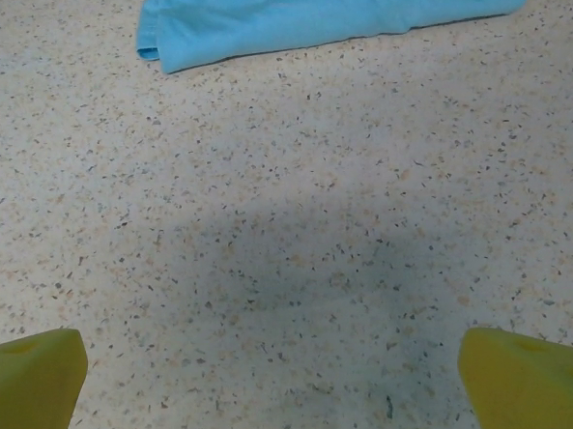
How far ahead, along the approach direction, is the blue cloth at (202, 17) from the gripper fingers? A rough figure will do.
Something like 8 inches.
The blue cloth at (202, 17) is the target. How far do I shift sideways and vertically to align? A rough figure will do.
2 inches left and 3 inches up to line up with the blue cloth at (202, 17).
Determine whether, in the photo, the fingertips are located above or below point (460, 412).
The fingertips appear above point (460, 412) in the photo.
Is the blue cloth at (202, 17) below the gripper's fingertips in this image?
No.
